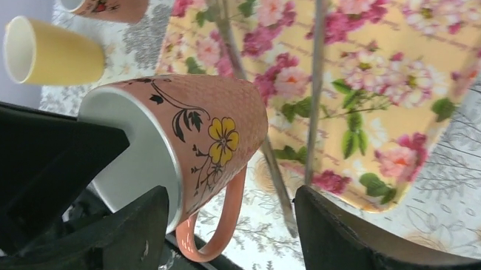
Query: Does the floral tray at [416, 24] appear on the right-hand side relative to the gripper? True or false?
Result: true
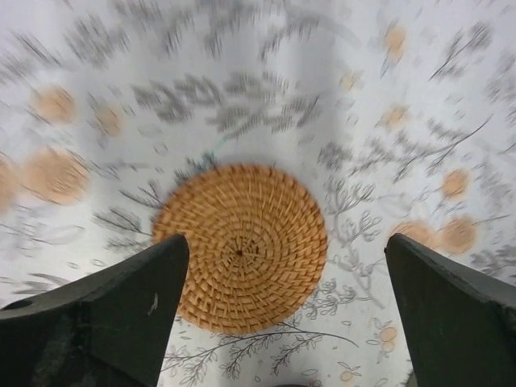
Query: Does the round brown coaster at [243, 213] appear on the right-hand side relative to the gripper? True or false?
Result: false
